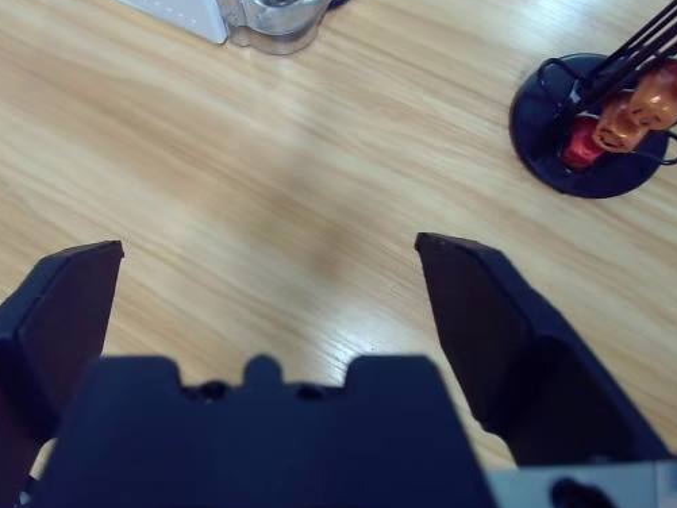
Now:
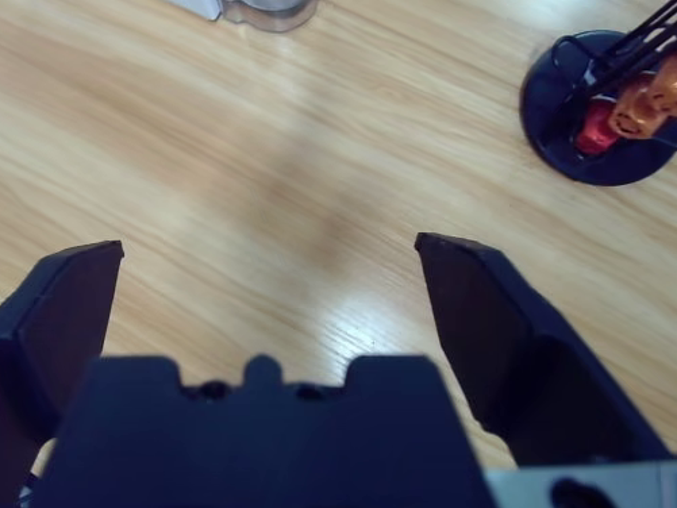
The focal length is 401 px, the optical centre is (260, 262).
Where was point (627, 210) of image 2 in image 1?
[614, 221]
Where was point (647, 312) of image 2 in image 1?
[638, 320]
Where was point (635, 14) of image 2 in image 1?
[618, 38]
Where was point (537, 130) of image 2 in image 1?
[526, 146]
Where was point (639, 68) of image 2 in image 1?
[620, 86]
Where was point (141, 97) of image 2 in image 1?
[151, 115]
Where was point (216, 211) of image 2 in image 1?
[221, 221]
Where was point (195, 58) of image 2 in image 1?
[203, 79]
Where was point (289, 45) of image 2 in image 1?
[292, 67]
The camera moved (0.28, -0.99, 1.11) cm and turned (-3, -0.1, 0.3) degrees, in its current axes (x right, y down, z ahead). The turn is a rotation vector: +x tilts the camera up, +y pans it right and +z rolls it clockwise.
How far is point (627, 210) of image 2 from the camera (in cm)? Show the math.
Match in image 1: (614, 221)
Lens distortion: small
Corrected for the turn = (614, 221) rotated by (3, 0.1, -0.3) degrees = (617, 198)
Parallax in y = 198 - 210 = -12 px
Pixels from centre = 198 - 262 = -64 px
Depth = (focal length * move down - pixels from centre * move ahead) / parallax = (401 * (-0.99) - (-64) * 1.11) / (-12) = (-396.99 - (-71.04)) / (-12) = -325.95 / (-12) = 27.2 cm
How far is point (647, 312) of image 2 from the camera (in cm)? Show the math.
Match in image 1: (638, 320)
Lens distortion: too large to triangulate
Depth by eye ≈ 26.9 cm
